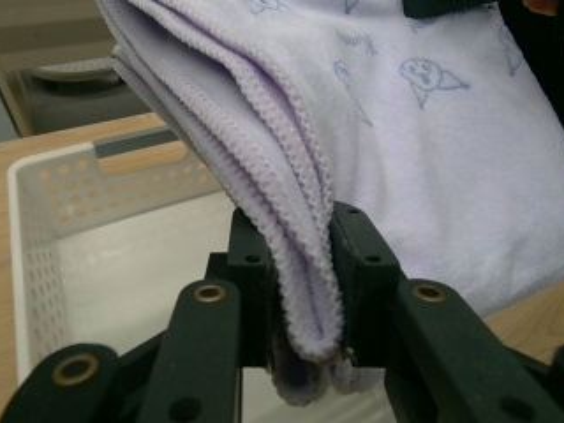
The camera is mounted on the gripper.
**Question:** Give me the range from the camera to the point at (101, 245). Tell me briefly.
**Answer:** Estimated at 33.6 centimetres.

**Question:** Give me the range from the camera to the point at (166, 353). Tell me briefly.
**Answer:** Estimated at 5.4 centimetres.

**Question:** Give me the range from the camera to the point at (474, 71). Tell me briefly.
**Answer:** Estimated at 17.3 centimetres.

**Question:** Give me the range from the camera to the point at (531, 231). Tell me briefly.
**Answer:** Estimated at 15.4 centimetres.

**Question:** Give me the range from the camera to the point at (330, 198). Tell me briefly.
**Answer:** Estimated at 9.7 centimetres.

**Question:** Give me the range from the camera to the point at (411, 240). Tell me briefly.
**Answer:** Estimated at 12.3 centimetres.

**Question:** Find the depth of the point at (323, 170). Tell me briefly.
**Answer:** That's 9.6 centimetres.

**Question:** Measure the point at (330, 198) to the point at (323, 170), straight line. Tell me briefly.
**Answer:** Best guess: 0.7 centimetres.

